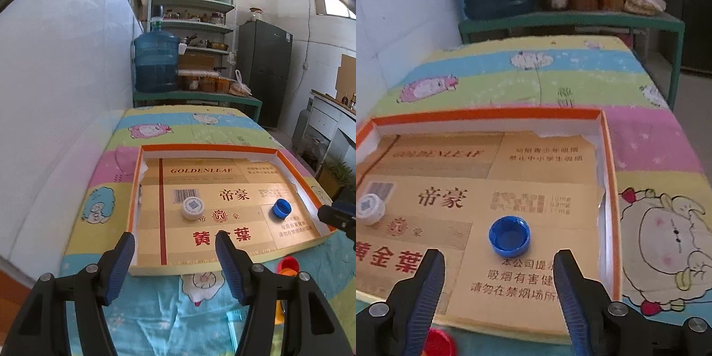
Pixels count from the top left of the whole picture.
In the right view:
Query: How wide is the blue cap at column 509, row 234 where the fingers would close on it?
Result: around 31 millimetres
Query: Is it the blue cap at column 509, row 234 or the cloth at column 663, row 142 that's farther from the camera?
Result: the cloth
